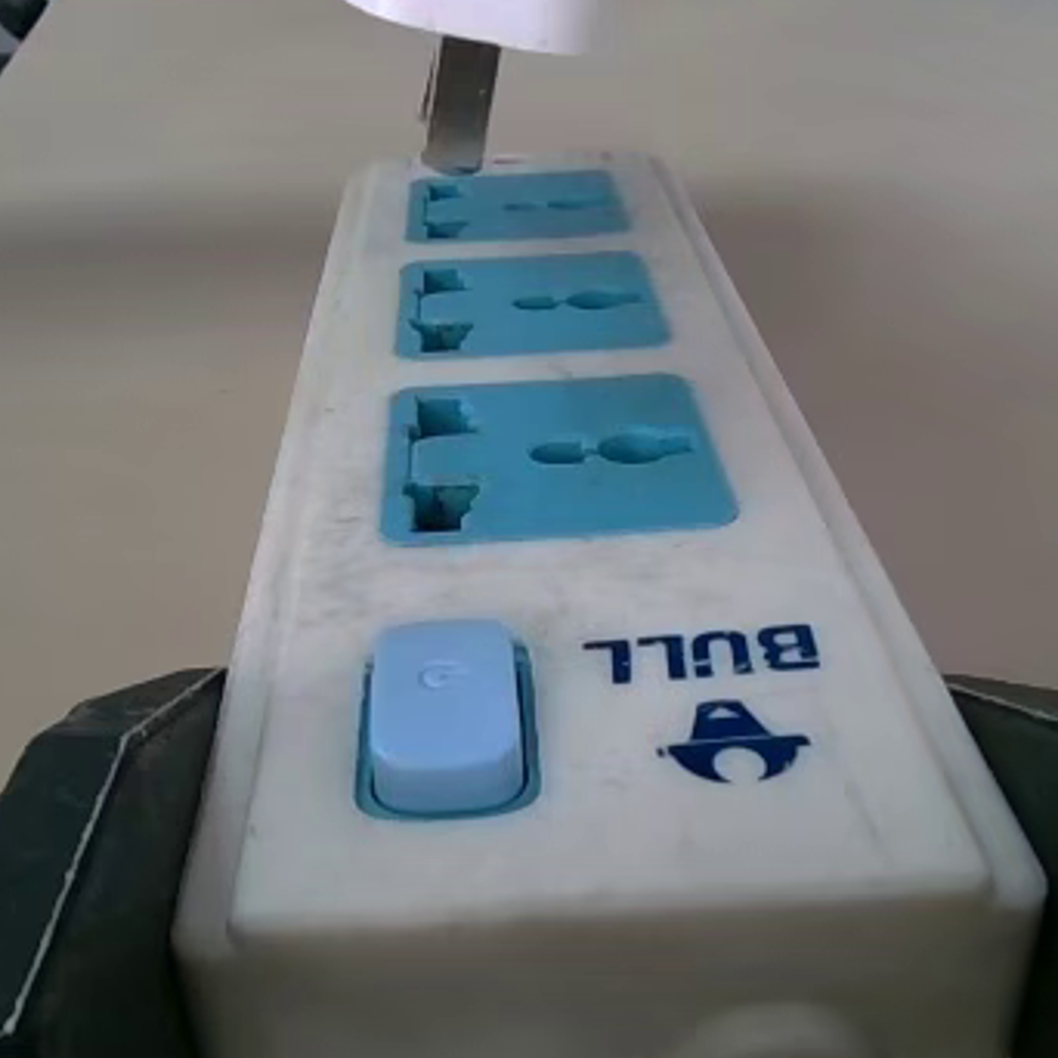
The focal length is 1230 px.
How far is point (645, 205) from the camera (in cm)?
17.5
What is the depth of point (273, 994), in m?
0.073
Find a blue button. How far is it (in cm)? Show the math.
Pixel: (440, 722)
Edges: (363, 719), (533, 719)
Span in the image = 533 − 363 = 170 px
Actual span ≈ 1.2 cm
Depth = focal length × actual span ÷ span in the image = 1230 × 1.2 ÷ 170 = 8.7 cm
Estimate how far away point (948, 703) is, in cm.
8.4
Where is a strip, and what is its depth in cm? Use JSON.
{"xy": [561, 598], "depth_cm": 9.7}
